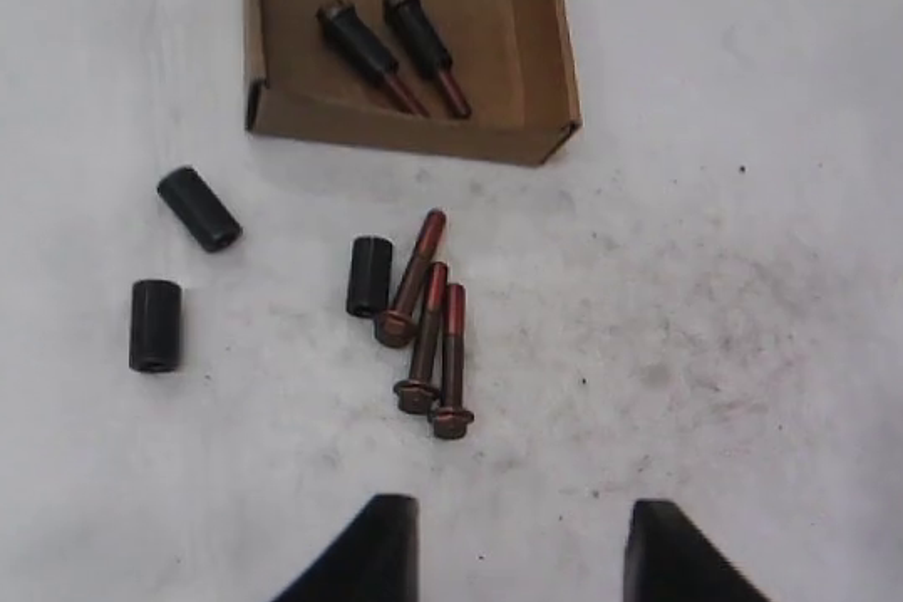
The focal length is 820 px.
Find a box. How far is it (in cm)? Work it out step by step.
Location: (399, 133)
Opposite edges: (245, 67), (573, 67)
Size in pixels = 573 - 245 = 328 px
Real size: about 15.6 cm
Distance = focal length * real size / size in pixels = 820 * 15.6 / 328 = 39.0 cm
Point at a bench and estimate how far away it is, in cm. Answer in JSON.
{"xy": [783, 304], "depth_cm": 46.5}
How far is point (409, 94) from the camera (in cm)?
40.4
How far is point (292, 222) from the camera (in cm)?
36.8
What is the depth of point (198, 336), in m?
0.34
